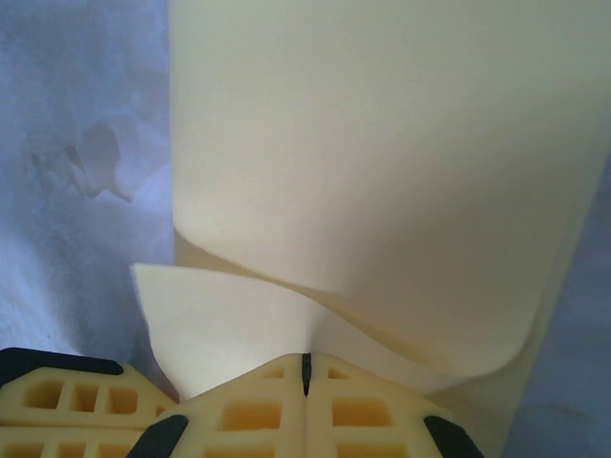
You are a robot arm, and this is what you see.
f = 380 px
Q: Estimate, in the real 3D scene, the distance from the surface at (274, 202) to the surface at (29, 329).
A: 222 mm
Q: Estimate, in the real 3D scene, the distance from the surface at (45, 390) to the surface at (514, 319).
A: 141 mm
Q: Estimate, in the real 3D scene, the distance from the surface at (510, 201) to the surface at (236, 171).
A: 63 mm
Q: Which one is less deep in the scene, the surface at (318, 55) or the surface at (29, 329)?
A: The surface at (318, 55)
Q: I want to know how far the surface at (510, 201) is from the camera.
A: 63 mm
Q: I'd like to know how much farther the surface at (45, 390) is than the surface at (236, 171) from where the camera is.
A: 27 mm
